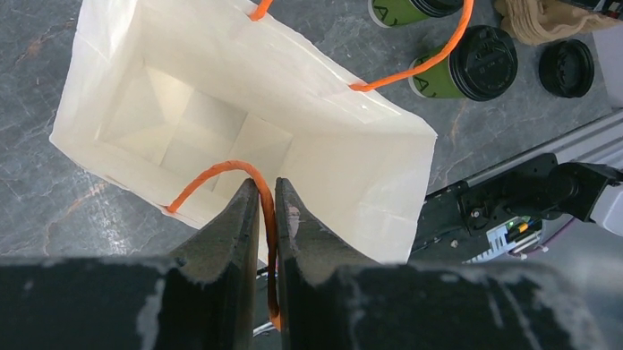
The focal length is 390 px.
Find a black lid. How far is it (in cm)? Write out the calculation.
Location: (567, 62)
Endpoints: (539, 68), (593, 68)
Size in pixels = 593 - 539 = 54 px
True size ≈ 9.1 cm
Depth = focal length * true size / size in pixels = 390 * 9.1 / 54 = 65.7 cm
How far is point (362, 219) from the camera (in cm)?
27.4
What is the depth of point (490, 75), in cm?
45.1
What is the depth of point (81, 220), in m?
0.431
